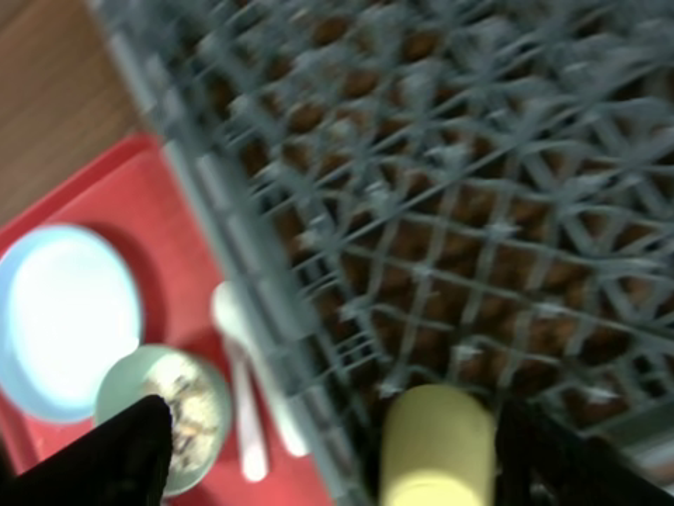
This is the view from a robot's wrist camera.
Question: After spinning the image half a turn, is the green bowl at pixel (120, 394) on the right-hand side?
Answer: Yes.

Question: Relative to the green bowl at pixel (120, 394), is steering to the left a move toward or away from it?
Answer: Toward.

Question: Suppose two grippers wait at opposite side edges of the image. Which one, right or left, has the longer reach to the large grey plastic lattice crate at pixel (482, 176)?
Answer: Left.

